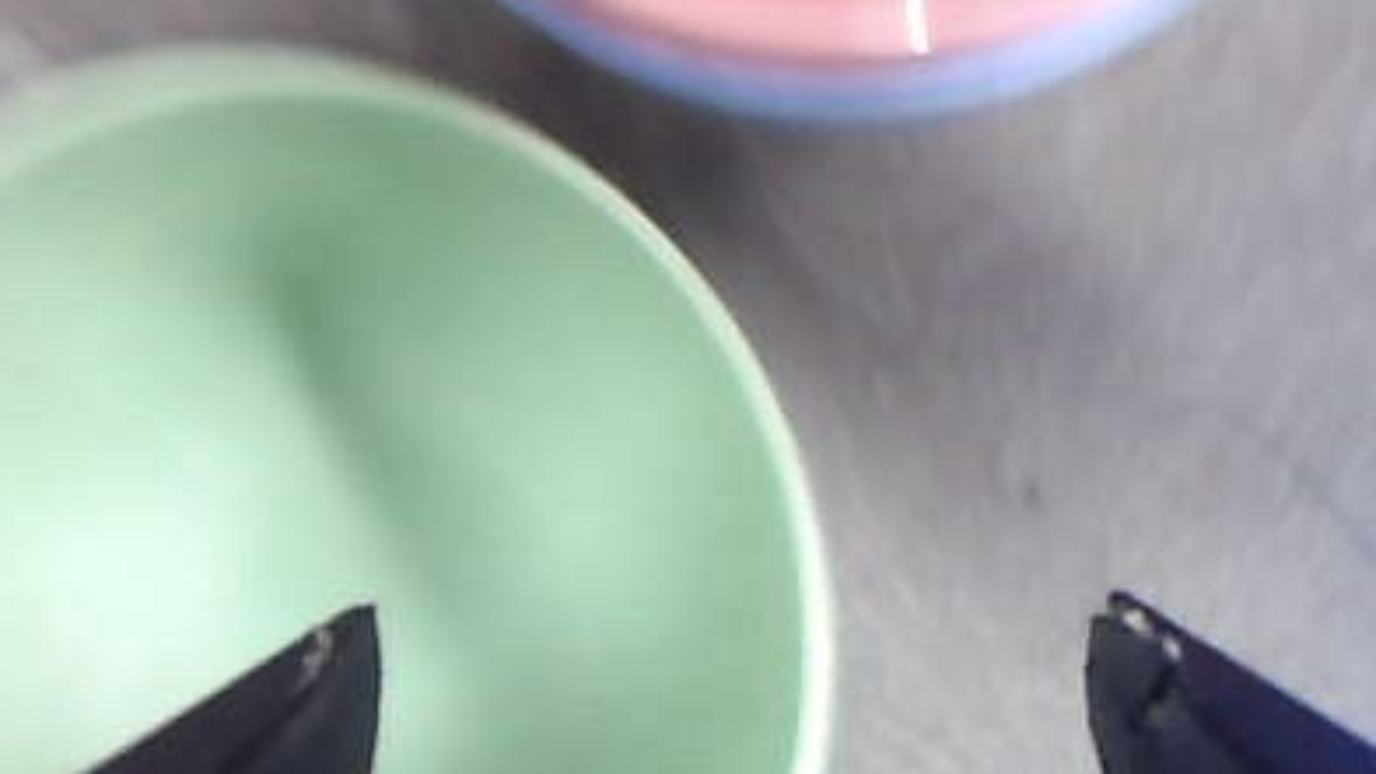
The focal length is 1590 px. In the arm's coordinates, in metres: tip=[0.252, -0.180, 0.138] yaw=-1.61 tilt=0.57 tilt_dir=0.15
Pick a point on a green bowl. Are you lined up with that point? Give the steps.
Green bowl: at (211, 348)
Going straight down, the gripper lands at: (807, 655)
Error right in the image ≈ -0.100 m
Error up in the image ≈ 0.050 m
Image right, in the arm's axes = (cos(yaw), sin(yaw)) = (cos(-1.61), sin(-1.61)) = (-0.039, -0.999)
Image up, in the arm's axes = (-sin(yaw), cos(yaw)) = (0.999, -0.039)
Move = error right · image right + error up · image up = -0.100 · (-0.039, -0.999) + 0.050 · (0.999, -0.039) = (0.054, 0.098) m
Goal = tip + move = (0.252, -0.180) + (0.054, 0.098) = (0.306, -0.082) m
Length of the move = √(0.054² + 0.098²) = 0.112 m
Lined up (within 0.02 m)? 0.112 ≥ 0.02, so no
